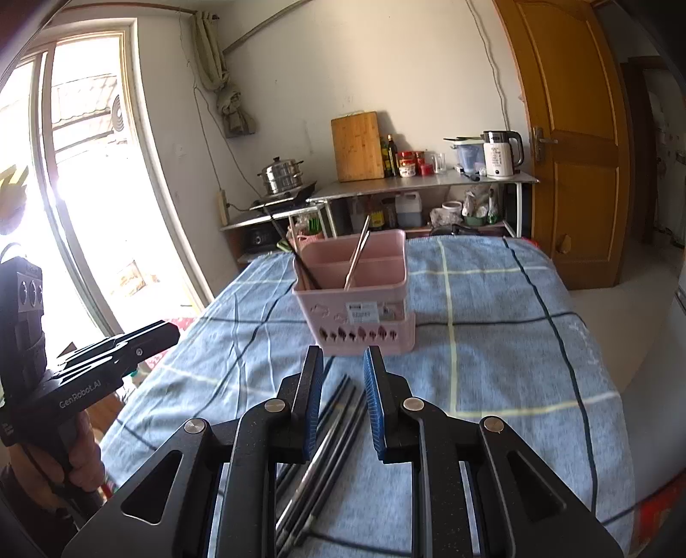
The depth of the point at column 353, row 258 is 0.36 m.
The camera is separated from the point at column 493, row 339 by 0.32 m.
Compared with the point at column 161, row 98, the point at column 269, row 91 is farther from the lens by 0.46 m.
